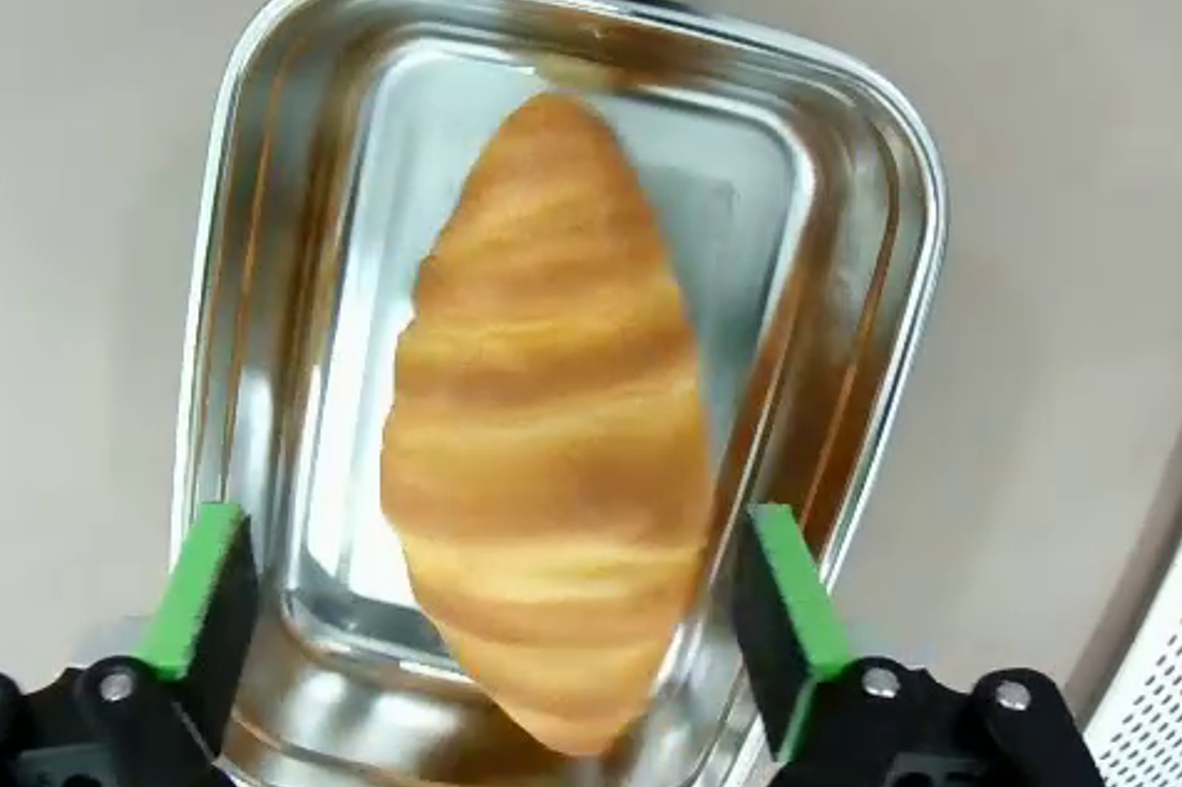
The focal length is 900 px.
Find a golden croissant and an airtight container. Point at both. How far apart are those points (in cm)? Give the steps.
Golden croissant: at (550, 445), depth ≈ 16.4 cm
Airtight container: at (239, 147), depth ≈ 15.5 cm
Difference across the image ≈ 7.8 cm
Depth difference = 16.4 - 15.5 = 0.9 cm
Total distance = √(difference across the image² + depth difference²) = √(7.8² + 0.9²) = 7.9 cm
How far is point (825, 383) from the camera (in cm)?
17.4
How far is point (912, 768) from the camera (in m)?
0.079
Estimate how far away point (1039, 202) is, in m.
0.190
